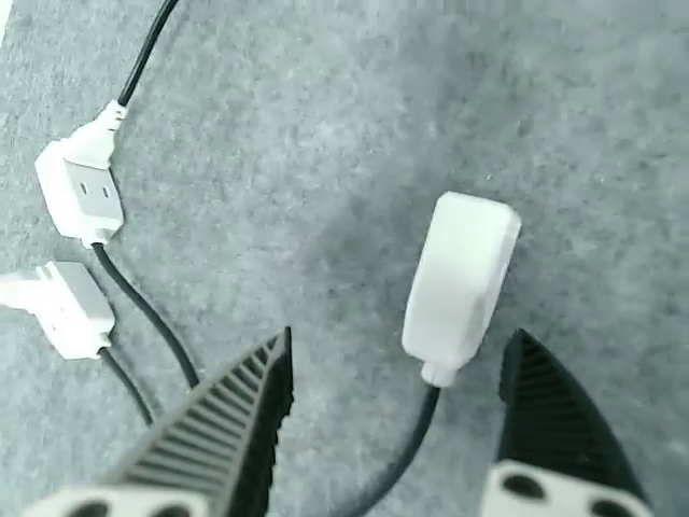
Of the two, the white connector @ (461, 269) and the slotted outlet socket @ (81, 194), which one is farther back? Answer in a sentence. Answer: Of the white connector @ (461, 269) and the slotted outlet socket @ (81, 194), the more remote from the camera is the slotted outlet socket.
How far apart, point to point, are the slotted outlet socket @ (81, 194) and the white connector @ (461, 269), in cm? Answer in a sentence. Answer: The distance separating the slotted outlet socket @ (81, 194) and the white connector @ (461, 269) is roughly 16.0 centimeters.
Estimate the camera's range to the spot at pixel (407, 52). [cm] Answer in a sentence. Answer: In this image, the depth of the spot at pixel (407, 52) is roughly 15.5 centimeters.
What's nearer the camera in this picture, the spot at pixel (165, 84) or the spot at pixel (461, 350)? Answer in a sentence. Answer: Comparing how far the spot at pixel (165, 84) and the spot at pixel (461, 350) are from the camera, the nearer is the spot at pixel (461, 350).
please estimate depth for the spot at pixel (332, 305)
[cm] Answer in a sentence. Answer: The camera sees the spot at pixel (332, 305) at a depth of 16.8 centimeters.
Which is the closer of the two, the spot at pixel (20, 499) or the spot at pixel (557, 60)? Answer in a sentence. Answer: In the depth comparison of the spot at pixel (20, 499) and the spot at pixel (557, 60), the closer one is the spot at pixel (557, 60).
